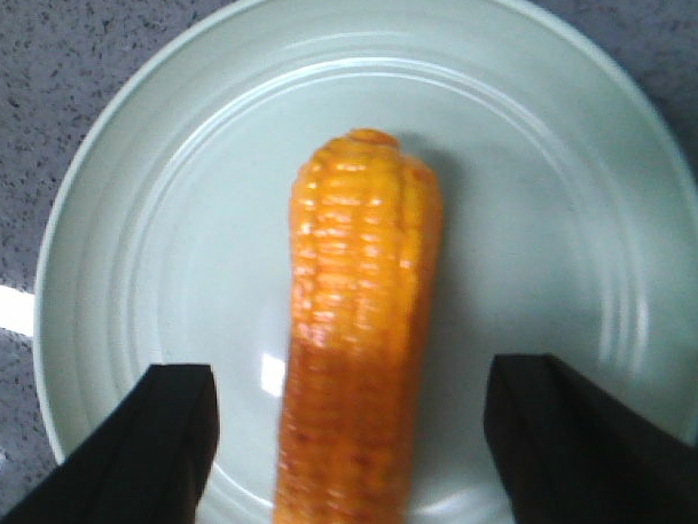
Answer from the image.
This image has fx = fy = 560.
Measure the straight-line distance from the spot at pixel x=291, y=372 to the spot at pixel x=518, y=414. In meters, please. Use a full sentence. The vector from the spot at pixel x=291, y=372 to the spot at pixel x=518, y=414 has a length of 0.065 m.
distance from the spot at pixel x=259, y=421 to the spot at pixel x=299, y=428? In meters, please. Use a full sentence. The vector from the spot at pixel x=259, y=421 to the spot at pixel x=299, y=428 has a length of 0.047 m.
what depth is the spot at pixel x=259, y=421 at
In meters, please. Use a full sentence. Looking through the camera, the spot at pixel x=259, y=421 is about 0.189 m away.
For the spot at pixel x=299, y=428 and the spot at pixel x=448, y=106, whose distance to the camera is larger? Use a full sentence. As for the spot at pixel x=299, y=428 and the spot at pixel x=448, y=106, the farther away is the spot at pixel x=448, y=106.
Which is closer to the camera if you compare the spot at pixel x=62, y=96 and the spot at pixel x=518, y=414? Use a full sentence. In the depth comparison of the spot at pixel x=62, y=96 and the spot at pixel x=518, y=414, the closer one is the spot at pixel x=518, y=414.
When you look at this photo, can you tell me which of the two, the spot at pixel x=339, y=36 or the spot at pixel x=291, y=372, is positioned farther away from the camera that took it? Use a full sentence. Comparing the spot at pixel x=339, y=36 with the spot at pixel x=291, y=372, the object at greater depth is the spot at pixel x=339, y=36.
